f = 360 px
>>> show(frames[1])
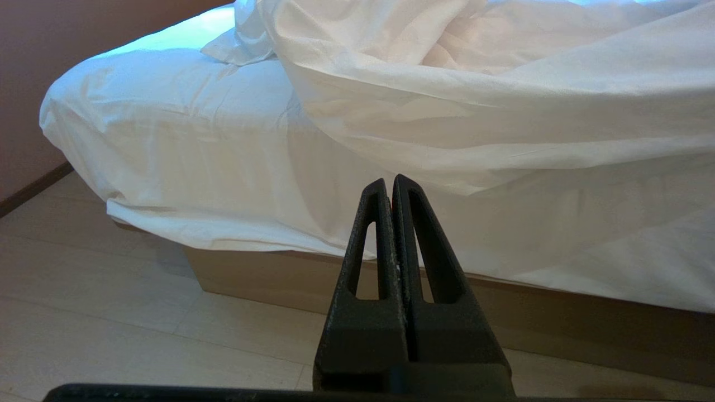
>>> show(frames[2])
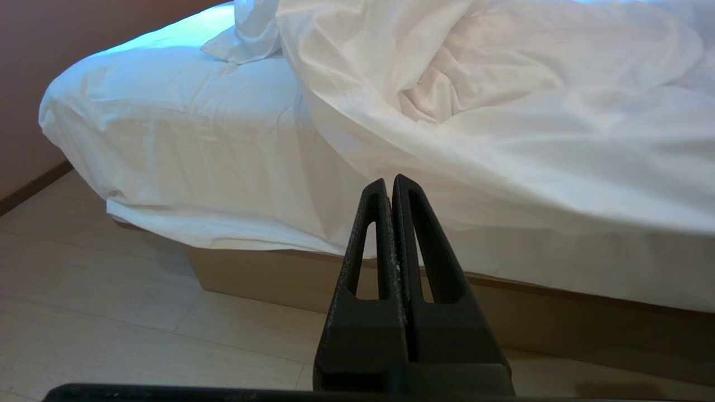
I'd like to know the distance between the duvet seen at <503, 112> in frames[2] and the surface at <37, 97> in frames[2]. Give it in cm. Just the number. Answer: 162.4
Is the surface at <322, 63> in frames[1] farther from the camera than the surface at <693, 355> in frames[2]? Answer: No.
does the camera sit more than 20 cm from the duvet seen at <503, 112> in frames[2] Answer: Yes.
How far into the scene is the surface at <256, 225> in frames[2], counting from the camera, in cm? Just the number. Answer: 64.1
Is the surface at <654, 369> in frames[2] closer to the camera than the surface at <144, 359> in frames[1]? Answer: Yes.
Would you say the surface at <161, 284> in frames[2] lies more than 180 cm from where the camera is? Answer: No.
